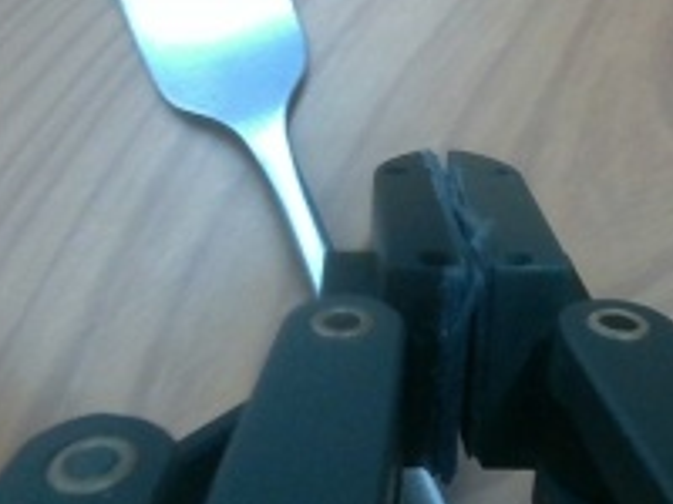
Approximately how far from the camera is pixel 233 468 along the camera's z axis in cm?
6.0

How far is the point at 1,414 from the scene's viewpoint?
0.100 metres

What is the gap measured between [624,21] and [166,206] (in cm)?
7.8

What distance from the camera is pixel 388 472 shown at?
0.059 m

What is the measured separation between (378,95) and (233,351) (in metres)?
0.044

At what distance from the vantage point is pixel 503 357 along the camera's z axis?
0.082m

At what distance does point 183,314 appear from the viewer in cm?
10.5

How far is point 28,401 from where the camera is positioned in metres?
0.101

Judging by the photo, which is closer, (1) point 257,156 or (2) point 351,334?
(2) point 351,334

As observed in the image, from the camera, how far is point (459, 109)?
4.44 inches

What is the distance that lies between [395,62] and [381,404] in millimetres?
64

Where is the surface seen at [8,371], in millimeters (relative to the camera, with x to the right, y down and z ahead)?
(-44, 16, 101)

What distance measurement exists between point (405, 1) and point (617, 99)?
3.7 centimetres

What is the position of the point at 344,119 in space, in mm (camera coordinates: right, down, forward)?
(1, -20, 111)

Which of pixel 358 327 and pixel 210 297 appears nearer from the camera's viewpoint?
pixel 358 327

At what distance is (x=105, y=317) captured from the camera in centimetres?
10.4

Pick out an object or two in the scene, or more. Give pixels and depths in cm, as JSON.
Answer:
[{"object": "fork", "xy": [217, 35], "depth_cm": 11.0}]

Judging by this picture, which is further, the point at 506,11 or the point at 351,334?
the point at 506,11
